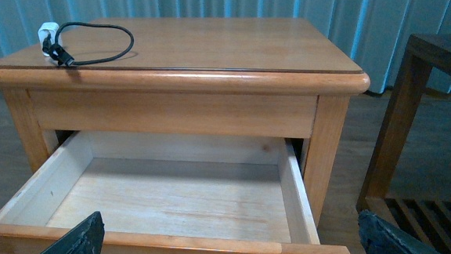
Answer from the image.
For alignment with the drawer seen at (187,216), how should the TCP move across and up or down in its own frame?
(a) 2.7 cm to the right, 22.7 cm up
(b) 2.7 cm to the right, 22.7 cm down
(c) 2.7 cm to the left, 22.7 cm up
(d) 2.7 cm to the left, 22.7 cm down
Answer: d
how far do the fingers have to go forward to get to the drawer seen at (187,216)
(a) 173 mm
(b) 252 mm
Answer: b
